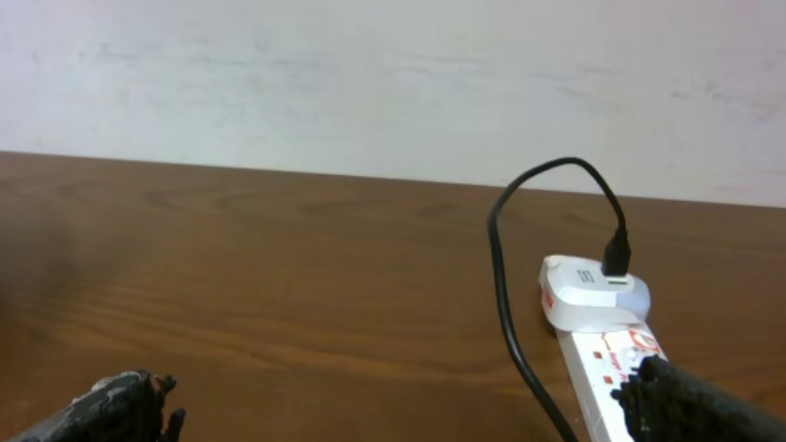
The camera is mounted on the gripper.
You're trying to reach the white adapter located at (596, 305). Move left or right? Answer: Right
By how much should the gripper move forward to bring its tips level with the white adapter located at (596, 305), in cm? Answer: 20.0 centimetres
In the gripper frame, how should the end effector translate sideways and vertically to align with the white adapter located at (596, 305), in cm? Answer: Right by 14.2 centimetres; down by 10.2 centimetres
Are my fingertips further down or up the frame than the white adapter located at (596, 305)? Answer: Down
